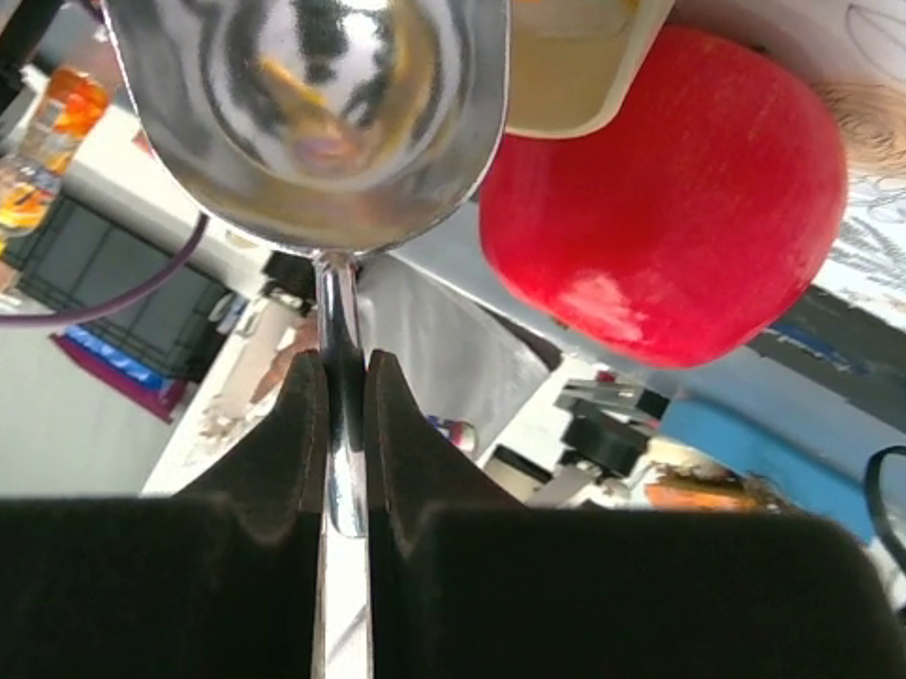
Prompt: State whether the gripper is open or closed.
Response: The gripper is closed around a thin metal handle.

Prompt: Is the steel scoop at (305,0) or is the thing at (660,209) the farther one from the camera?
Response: The thing at (660,209).

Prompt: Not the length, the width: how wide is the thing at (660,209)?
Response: 6 cm.

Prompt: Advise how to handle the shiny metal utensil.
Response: Keep a firm grip on its thin handle and move it slowly so it doesn't twist or knock into nearby things.

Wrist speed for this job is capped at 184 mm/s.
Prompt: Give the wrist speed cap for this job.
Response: 184 mm/s

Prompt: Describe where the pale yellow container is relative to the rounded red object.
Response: The pale yellow container is right next to the rounded red object, partly overlapping it in view.

